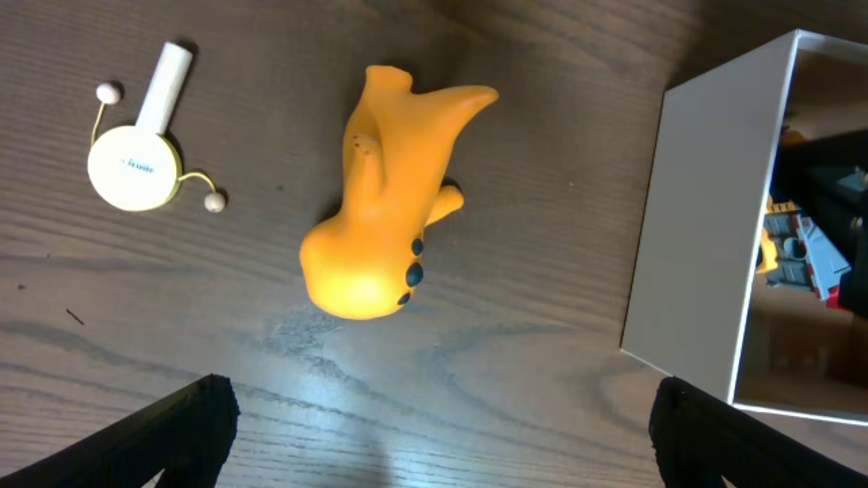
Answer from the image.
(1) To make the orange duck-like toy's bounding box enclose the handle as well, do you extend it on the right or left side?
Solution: left
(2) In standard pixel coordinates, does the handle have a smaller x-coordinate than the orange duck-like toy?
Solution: yes
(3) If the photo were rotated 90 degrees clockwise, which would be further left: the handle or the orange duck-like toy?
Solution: the orange duck-like toy
